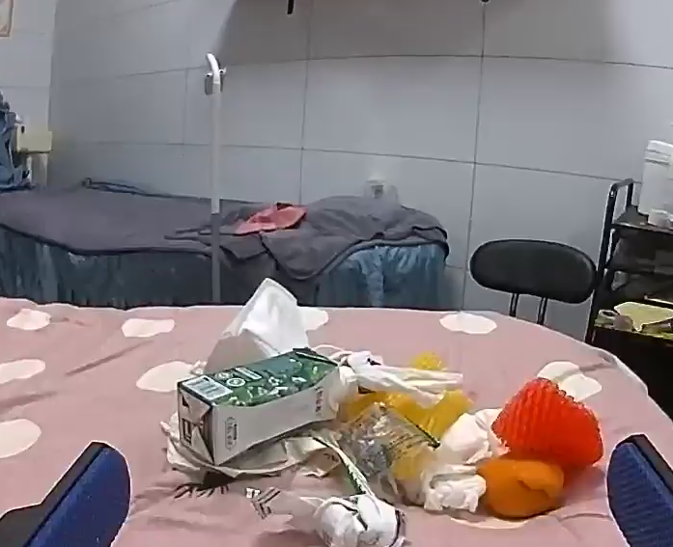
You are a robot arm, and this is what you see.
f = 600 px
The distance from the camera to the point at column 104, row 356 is 0.6 m.
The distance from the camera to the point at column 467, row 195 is 1.6 m.
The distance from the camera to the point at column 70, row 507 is 0.1 m.
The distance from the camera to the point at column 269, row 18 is 1.9 m.
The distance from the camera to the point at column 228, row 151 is 2.1 m.
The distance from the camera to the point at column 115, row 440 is 0.4 m.
